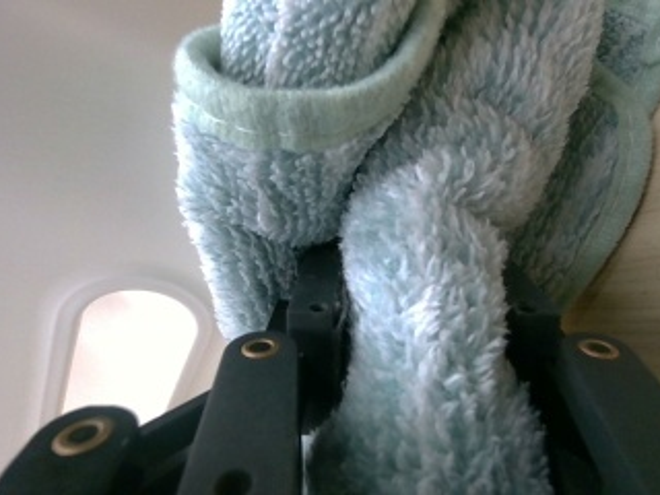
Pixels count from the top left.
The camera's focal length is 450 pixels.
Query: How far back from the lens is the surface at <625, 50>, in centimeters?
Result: approx. 9.3 cm
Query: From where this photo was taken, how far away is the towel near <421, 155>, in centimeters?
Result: approx. 7.5 cm
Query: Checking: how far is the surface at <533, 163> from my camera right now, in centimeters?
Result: approx. 7.6 cm
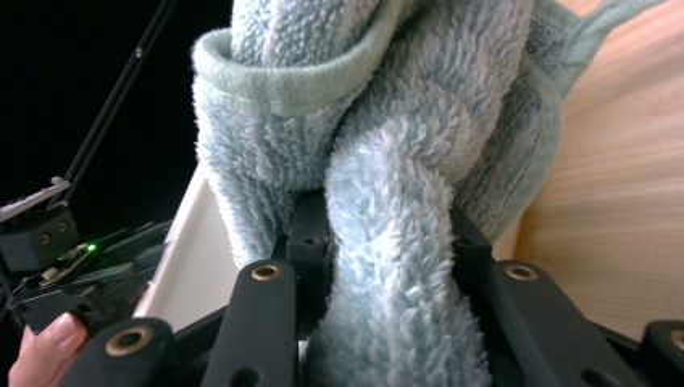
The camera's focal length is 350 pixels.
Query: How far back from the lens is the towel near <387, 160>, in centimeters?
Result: approx. 7.1 cm
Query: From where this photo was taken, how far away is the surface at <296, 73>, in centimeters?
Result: approx. 6.7 cm
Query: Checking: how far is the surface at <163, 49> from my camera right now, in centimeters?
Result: approx. 110.1 cm
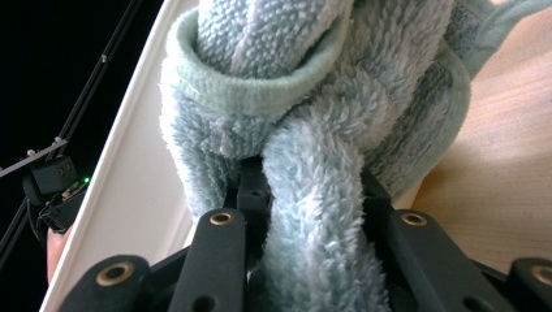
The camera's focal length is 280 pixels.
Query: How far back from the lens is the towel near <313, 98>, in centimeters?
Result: approx. 7.6 cm
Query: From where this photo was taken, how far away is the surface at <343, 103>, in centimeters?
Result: approx. 7.5 cm
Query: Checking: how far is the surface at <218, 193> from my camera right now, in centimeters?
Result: approx. 8.9 cm
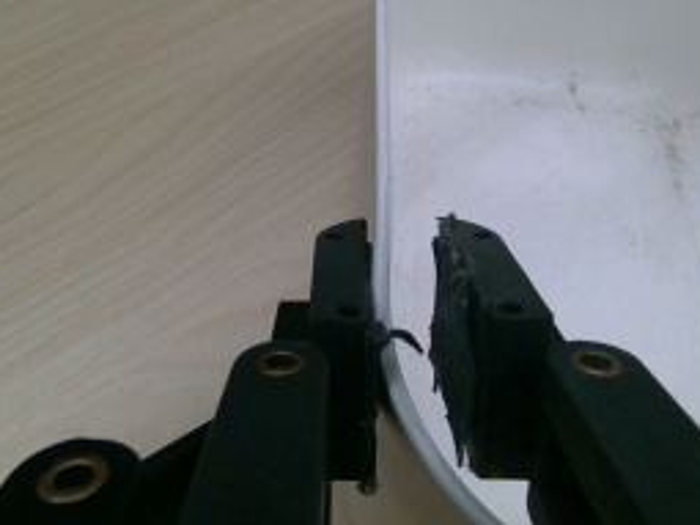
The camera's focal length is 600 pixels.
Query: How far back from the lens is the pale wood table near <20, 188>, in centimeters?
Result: approx. 26.6 cm
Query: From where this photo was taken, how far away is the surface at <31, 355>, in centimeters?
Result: approx. 22.6 cm
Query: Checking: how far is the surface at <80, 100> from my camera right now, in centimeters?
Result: approx. 29.7 cm
